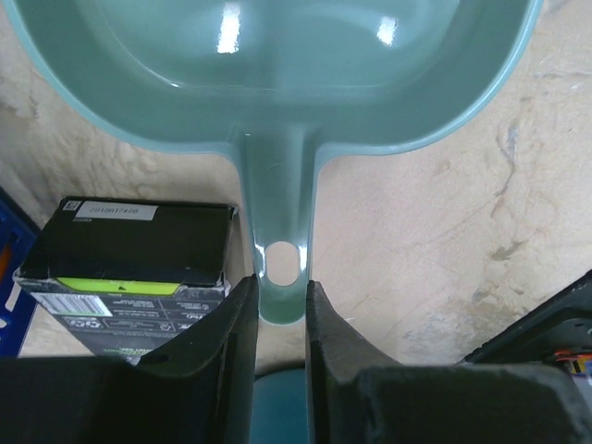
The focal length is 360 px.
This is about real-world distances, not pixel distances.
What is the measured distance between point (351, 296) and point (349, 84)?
0.181 meters

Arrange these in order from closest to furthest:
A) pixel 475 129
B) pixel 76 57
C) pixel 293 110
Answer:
1. pixel 76 57
2. pixel 293 110
3. pixel 475 129

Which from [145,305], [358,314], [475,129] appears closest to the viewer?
[475,129]

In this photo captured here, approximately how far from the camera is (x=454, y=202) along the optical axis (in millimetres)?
196

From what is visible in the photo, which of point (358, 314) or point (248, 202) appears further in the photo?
point (358, 314)

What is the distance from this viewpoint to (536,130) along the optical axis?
0.524 ft

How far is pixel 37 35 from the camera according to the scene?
9.6cm

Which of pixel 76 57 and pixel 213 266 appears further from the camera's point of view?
pixel 213 266

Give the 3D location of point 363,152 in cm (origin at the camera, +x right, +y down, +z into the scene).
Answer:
(2.0, -2.3, 11.6)

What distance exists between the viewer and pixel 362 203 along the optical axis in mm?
198

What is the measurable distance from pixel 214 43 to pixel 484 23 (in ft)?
0.294

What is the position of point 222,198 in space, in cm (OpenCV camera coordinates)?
(-4.3, -1.4, 19.7)

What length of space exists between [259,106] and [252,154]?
0.95 inches

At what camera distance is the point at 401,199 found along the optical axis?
7.70 inches

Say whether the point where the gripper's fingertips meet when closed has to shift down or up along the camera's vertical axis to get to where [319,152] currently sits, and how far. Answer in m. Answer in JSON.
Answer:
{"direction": "up", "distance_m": 0.048}

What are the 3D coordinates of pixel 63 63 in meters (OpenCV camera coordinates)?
(-0.069, -0.047, 0.103)

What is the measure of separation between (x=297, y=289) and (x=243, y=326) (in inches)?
2.02

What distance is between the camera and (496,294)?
0.274m

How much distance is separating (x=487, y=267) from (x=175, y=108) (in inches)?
8.69

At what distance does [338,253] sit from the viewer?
236mm

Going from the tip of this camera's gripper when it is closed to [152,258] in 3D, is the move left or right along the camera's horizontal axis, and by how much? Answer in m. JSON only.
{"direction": "left", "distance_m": 0.064}

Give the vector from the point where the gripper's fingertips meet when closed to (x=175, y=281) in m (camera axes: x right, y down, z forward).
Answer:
(-0.051, 0.002, 0.019)

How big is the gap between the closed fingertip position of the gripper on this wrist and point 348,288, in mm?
131

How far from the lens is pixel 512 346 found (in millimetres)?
337

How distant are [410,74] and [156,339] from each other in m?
0.194

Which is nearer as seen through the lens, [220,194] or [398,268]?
[220,194]

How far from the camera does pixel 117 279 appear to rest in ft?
0.545
